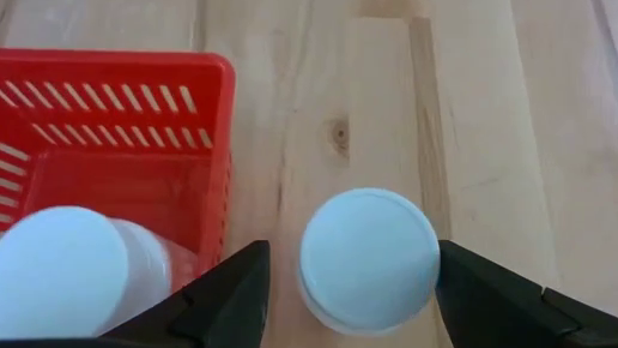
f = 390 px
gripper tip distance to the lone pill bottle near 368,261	12 mm
